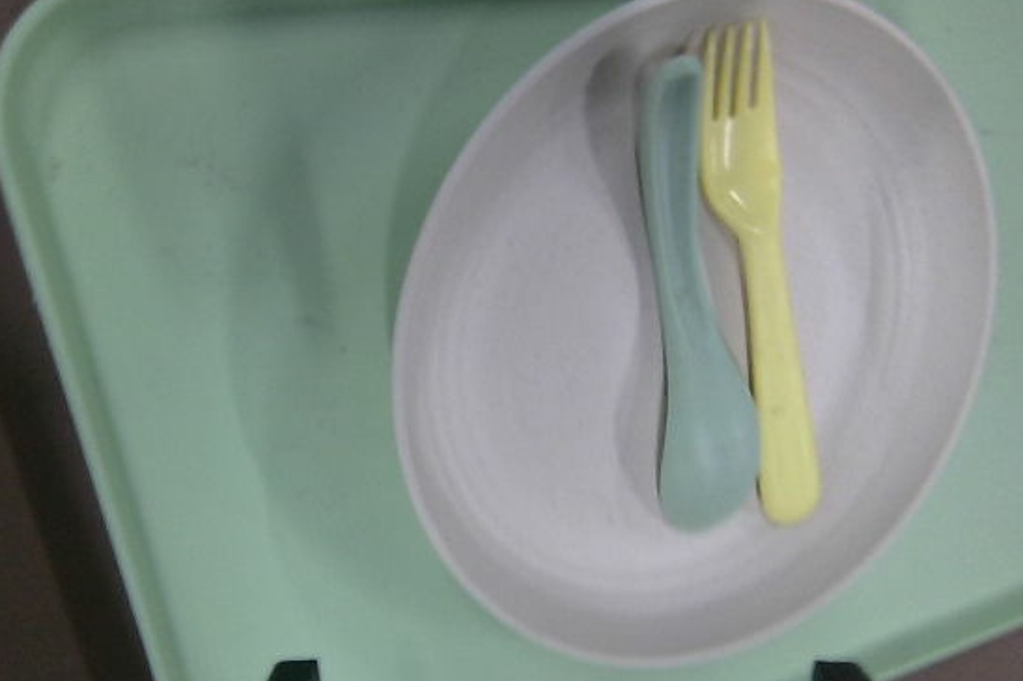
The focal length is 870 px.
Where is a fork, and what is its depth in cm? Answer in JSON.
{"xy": [738, 159], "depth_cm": 24.5}
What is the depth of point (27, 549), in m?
0.210
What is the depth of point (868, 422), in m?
0.299
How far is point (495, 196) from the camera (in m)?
0.224
